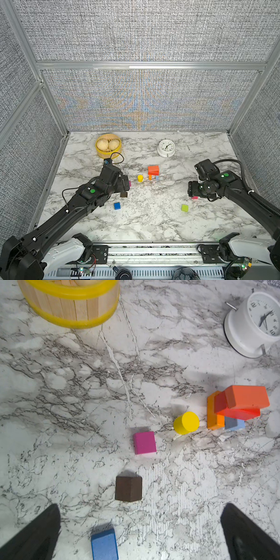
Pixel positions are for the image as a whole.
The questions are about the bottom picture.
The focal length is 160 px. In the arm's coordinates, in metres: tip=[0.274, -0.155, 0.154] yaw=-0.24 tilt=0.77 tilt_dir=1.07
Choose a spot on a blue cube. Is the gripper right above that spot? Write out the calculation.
Blue cube: pixel (104, 545)
Where the gripper would land: (112, 488)
Gap right in the image ≈ -0.009 m
Gap up in the image ≈ -0.061 m
Image right, in the arm's axes = (cos(yaw), sin(yaw)) = (cos(-0.24), sin(-0.24)) = (0.971, -0.238)
Image up, in the arm's axes = (-sin(yaw), cos(yaw)) = (0.238, 0.971)
Move = gap right · image right + gap up · image up = -0.009 · (0.971, -0.238) + (-0.061) · (0.238, 0.971) = (-0.023, -0.057) m
New position = tip + move = (0.274, -0.155) + (-0.023, -0.057) = (0.251, -0.212) m
Distance to move = √((-0.023)² + (-0.057)²) = 0.061 m
Lined up (within 0.02 m)? 0.061 ≥ 0.02, so no
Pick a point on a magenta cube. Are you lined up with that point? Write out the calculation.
Magenta cube: pixel (145, 442)
Where the gripper would land: (112, 488)
Gap right in the image ≈ 0.043 m
Gap up in the image ≈ 0.060 m
Image right, in the arm's axes = (cos(yaw), sin(yaw)) = (cos(-0.24), sin(-0.24)) = (0.971, -0.238)
Image up, in the arm's axes = (-sin(yaw), cos(yaw)) = (0.238, 0.971)
Move = gap right · image right + gap up · image up = 0.043 · (0.971, -0.238) + 0.060 · (0.238, 0.971) = (0.056, 0.048) m
New position = tip + move = (0.274, -0.155) + (0.056, 0.048) = (0.330, -0.107) m
Distance to move = √(0.056² + 0.048²) = 0.074 m
Lined up (within 0.02 m)? 0.074 ≥ 0.02, so no
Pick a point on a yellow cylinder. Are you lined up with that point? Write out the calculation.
Yellow cylinder: pixel (186, 422)
Where the gripper would land: (112, 488)
Gap right in the image ≈ 0.104 m
Gap up in the image ≈ 0.087 m
Image right, in the arm's axes = (cos(yaw), sin(yaw)) = (cos(-0.24), sin(-0.24)) = (0.971, -0.238)
Image up, in the arm's axes = (-sin(yaw), cos(yaw)) = (0.238, 0.971)
Move = gap right · image right + gap up · image up = 0.104 · (0.971, -0.238) + 0.087 · (0.238, 0.971) = (0.122, 0.060) m
New position = tip + move = (0.274, -0.155) + (0.122, 0.060) = (0.396, -0.095) m
Distance to move = √(0.122² + 0.060²) = 0.136 m
Lined up (within 0.02 m)? 0.136 ≥ 0.02, so no
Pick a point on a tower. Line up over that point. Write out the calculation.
Tower: pixel (247, 397)
Where the gripper would land: (112, 488)
Gap right in the image ≈ 0.175 m
Gap up in the image ≈ 0.115 m
Image right, in the arm's axes = (cos(yaw), sin(yaw)) = (cos(-0.24), sin(-0.24)) = (0.971, -0.238)
Image up, in the arm's axes = (-sin(yaw), cos(yaw)) = (0.238, 0.971)
Move = gap right · image right + gap up · image up = 0.175 · (0.971, -0.238) + 0.115 · (0.238, 0.971) = (0.197, 0.070) m
New position = tip + move = (0.274, -0.155) + (0.197, 0.070) = (0.471, -0.085) m
Distance to move = √(0.197² + 0.070²) = 0.209 m
Lined up before moving (within 0.02 m)? 0.209 ≥ 0.02, so no
